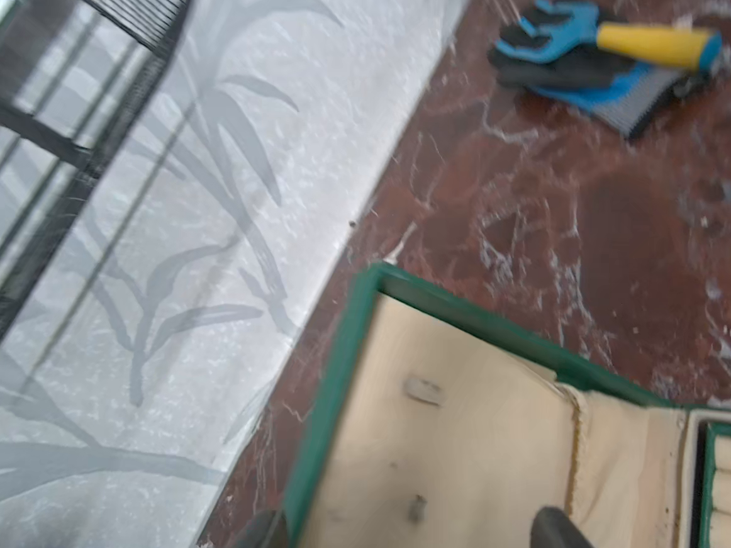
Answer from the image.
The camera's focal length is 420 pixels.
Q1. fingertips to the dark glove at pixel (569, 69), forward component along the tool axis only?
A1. Something like 39.2 centimeters.

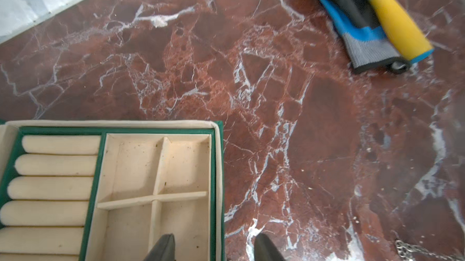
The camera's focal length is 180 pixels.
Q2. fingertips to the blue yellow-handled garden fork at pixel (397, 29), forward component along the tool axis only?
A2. Something like 19.7 centimeters.

